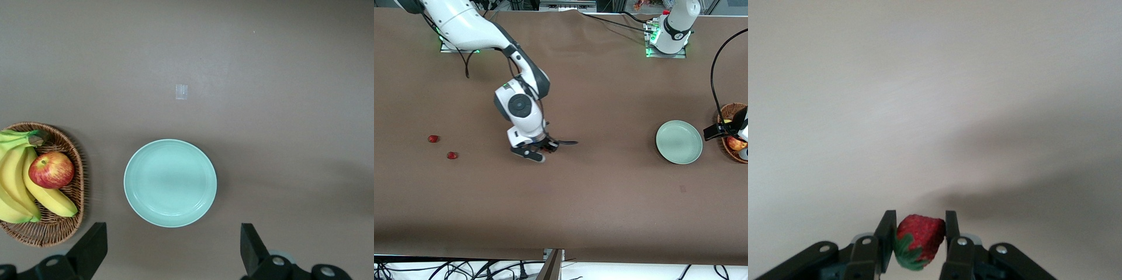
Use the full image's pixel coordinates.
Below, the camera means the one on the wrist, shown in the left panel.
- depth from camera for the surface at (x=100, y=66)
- ~46.7 cm.
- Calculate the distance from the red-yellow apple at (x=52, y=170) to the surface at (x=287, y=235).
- ~52.2 cm.
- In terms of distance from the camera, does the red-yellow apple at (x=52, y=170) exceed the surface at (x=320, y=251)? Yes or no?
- No.
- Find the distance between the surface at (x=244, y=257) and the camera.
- ~14.2 cm.
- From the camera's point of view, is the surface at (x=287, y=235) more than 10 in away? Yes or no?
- Yes.
